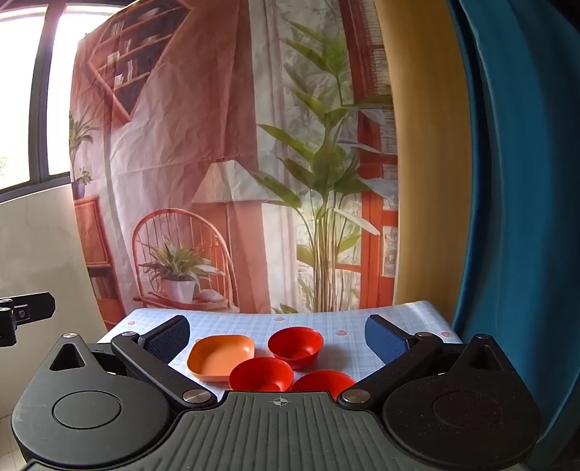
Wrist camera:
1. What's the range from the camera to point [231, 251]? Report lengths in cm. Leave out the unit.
86.2
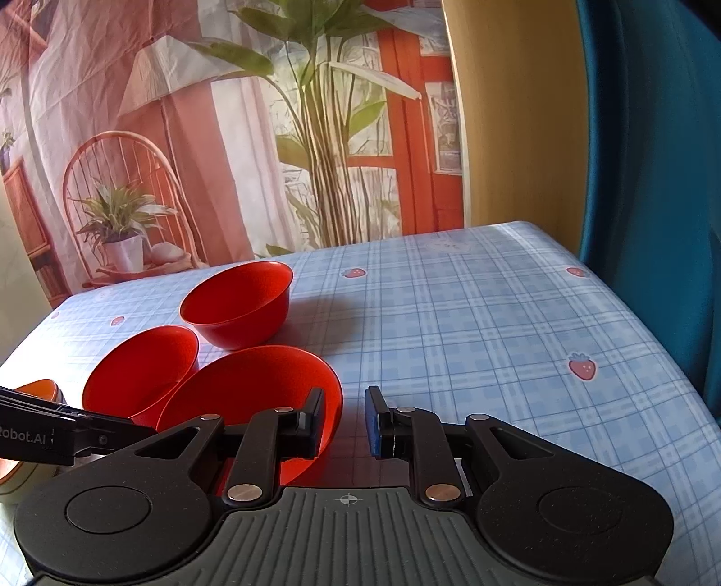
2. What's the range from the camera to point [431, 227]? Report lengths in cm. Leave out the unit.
54.1
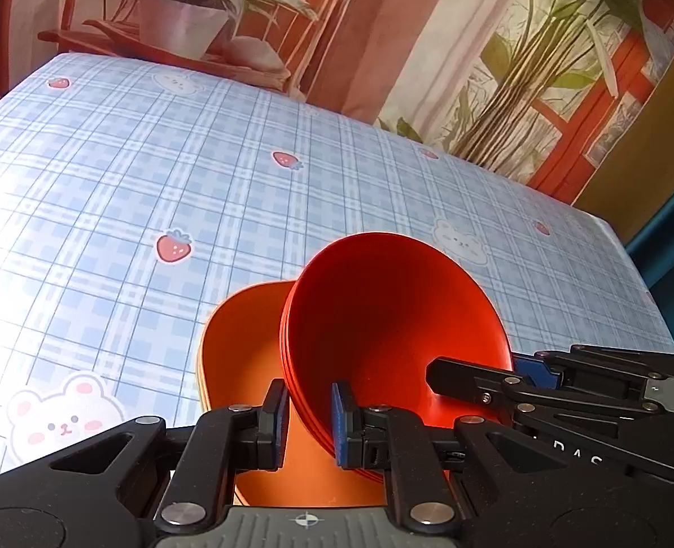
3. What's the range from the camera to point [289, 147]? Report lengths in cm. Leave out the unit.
39.8
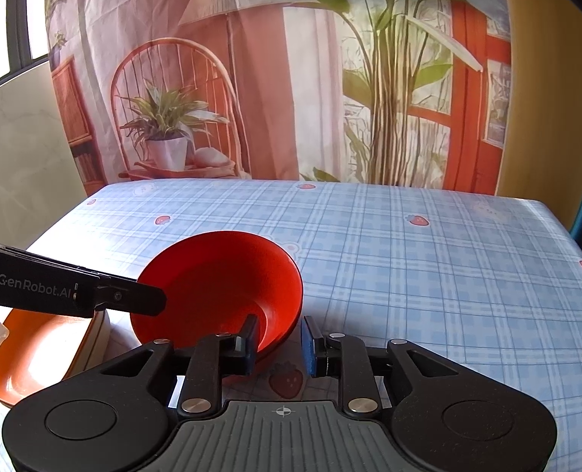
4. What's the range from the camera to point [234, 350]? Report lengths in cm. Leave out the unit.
9.1
